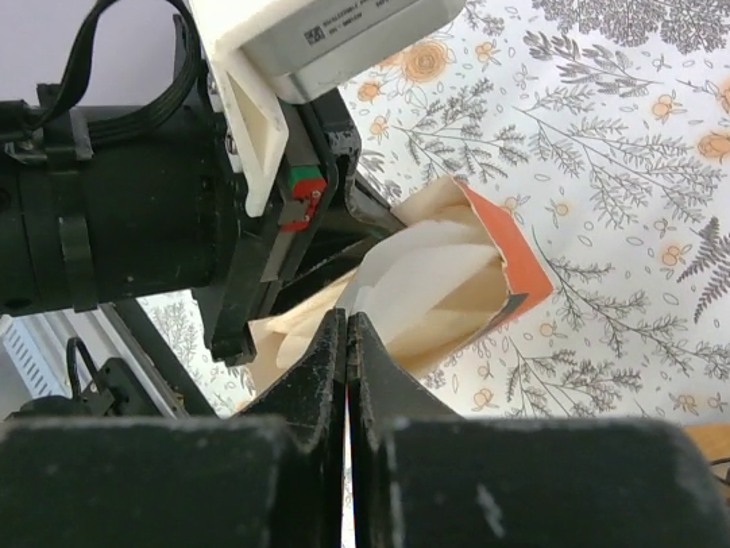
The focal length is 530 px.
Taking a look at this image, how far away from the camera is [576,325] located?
1.231 ft

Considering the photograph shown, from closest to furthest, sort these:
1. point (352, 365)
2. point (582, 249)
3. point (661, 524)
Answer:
1. point (661, 524)
2. point (352, 365)
3. point (582, 249)

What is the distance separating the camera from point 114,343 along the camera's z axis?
21.26 inches

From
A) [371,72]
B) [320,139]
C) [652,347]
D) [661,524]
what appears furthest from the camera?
[371,72]

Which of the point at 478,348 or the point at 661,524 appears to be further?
the point at 478,348

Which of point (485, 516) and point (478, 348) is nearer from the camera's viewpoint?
point (485, 516)

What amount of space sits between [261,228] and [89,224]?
4.4 centimetres

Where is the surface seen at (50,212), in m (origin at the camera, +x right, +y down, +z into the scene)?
(-0.076, -0.015, 0.126)

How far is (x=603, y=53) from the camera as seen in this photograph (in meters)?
0.400

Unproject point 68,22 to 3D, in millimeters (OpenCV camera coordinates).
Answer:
(-287, -243, 495)

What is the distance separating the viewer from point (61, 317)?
57.5 centimetres

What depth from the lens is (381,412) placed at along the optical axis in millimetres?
81

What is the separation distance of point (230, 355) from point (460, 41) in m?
0.374

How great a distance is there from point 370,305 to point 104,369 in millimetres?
436

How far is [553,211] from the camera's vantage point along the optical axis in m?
0.394

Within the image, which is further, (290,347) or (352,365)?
(290,347)

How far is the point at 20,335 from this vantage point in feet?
1.948

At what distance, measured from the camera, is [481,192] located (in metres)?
0.419

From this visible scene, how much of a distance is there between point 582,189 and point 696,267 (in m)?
0.092

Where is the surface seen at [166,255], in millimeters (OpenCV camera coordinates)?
(-55, -5, 145)

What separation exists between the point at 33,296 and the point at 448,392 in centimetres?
31.7

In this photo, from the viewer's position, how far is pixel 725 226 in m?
0.351

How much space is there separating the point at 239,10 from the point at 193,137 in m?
0.064
